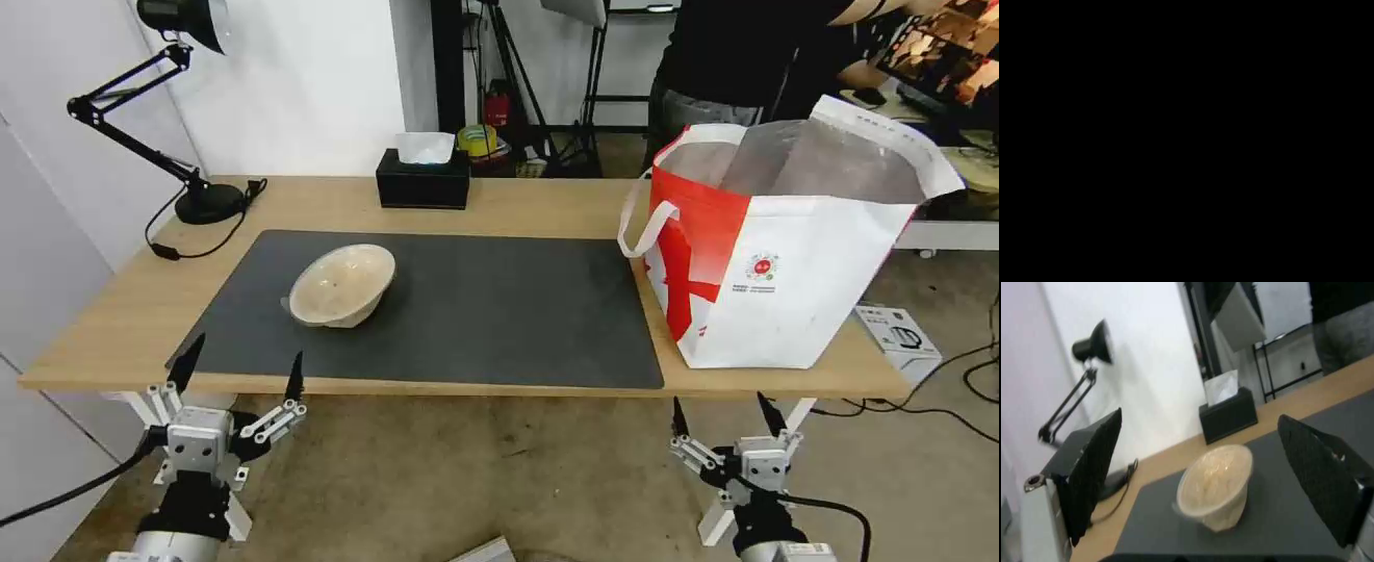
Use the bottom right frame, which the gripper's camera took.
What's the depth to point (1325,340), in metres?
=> 1.166 metres.
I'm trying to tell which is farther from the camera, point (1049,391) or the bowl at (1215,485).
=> Point (1049,391).
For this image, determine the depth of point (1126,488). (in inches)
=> 28.2 inches.
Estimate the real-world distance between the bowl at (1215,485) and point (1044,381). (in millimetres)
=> 834 millimetres.
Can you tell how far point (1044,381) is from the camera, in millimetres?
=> 862 millimetres.
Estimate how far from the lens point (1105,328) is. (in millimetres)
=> 702 millimetres.
